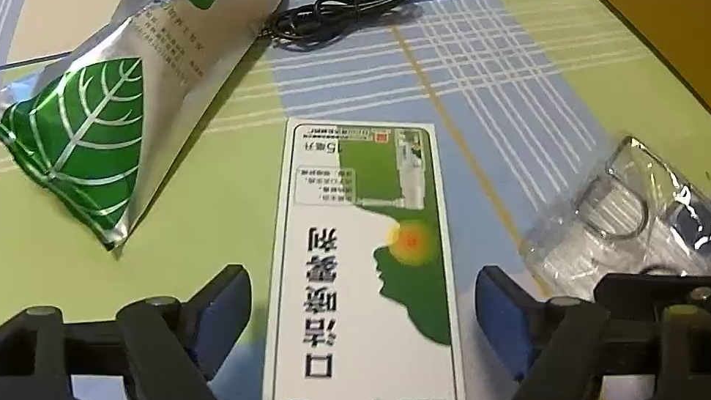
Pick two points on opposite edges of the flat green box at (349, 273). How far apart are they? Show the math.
Real span ~ 4.6 cm
Edge pixels: (272, 271), (452, 276)
Apparent span = sqrt((452 - 272)**2 + (276 - 271)**2) = 180 px
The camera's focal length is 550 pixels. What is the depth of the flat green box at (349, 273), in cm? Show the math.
Depth = focal length * real span / apparent span = 550 * 4.6 / 180 = 14.1 cm
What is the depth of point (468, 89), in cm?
26.6
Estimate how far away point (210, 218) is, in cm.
20.6
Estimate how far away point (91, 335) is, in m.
0.086
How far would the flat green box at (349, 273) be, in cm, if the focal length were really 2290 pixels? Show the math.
Depth = focal length * real span / apparent span = 2290 * 4.6 / 180 = 58.5 cm
